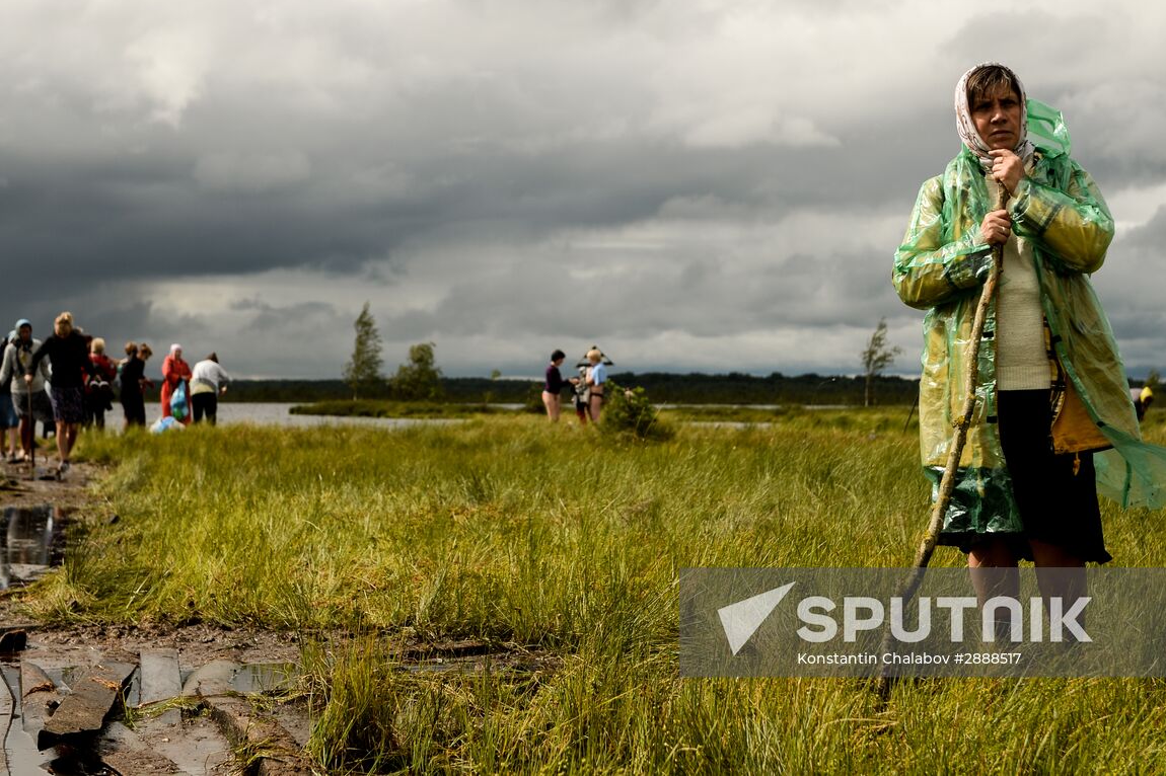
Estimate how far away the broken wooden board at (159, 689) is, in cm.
441.4
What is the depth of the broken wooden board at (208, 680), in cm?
428.1
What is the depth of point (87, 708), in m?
3.850
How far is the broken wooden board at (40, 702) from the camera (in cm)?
420.3
